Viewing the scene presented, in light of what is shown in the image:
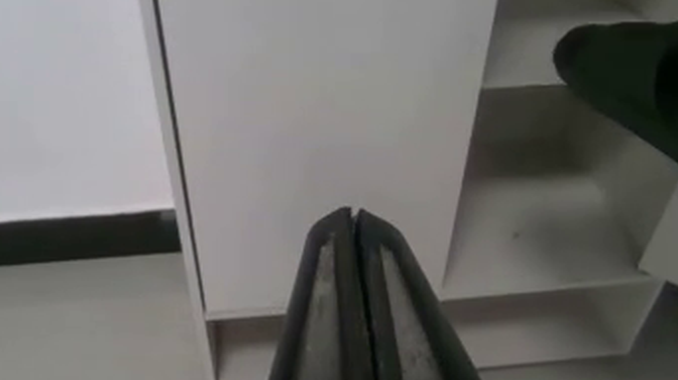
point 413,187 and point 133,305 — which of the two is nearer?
point 413,187

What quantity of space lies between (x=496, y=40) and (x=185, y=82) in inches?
12.08

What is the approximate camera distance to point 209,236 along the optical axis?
50.8 cm

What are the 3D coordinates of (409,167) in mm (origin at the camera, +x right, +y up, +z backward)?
(53, 16, -503)

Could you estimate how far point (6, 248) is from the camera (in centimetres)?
74.2

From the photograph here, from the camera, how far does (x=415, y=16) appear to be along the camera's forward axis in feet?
1.429

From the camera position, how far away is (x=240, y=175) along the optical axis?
0.481 metres

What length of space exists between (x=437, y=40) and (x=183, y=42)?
0.546ft

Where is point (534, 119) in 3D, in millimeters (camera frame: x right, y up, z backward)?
(223, 79, -772)

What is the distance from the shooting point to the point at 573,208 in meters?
0.704

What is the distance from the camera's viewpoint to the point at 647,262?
0.602 meters

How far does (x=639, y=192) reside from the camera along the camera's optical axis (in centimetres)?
64.7

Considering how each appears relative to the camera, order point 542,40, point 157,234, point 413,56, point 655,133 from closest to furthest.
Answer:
point 655,133 → point 413,56 → point 542,40 → point 157,234

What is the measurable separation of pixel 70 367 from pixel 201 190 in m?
0.315

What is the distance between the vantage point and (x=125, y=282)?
0.747 meters

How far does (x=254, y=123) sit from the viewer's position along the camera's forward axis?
458 millimetres

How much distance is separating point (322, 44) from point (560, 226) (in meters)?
0.371

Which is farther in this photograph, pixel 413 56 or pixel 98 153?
pixel 98 153

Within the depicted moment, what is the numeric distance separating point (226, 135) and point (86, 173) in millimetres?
332

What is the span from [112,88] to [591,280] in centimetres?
51.7

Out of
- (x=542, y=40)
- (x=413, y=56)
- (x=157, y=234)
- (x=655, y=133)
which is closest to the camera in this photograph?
(x=655, y=133)

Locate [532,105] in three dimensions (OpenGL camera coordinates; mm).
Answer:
(218, 94, -763)

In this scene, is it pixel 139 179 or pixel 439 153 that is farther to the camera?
pixel 139 179
